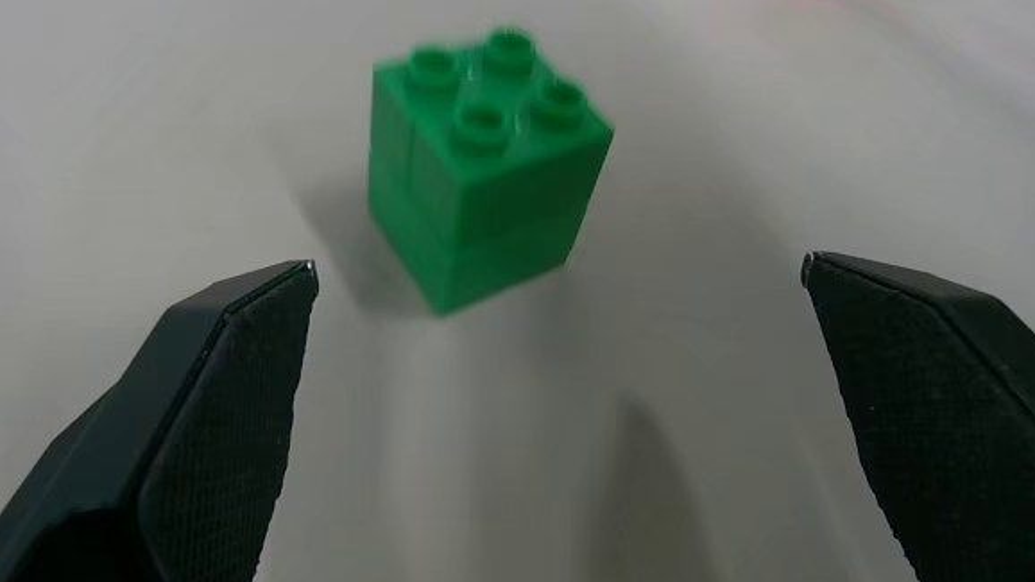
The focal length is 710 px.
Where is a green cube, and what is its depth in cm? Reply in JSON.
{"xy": [487, 144], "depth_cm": 11.1}
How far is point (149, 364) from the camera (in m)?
0.07
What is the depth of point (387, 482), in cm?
10.9
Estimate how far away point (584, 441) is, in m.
0.12
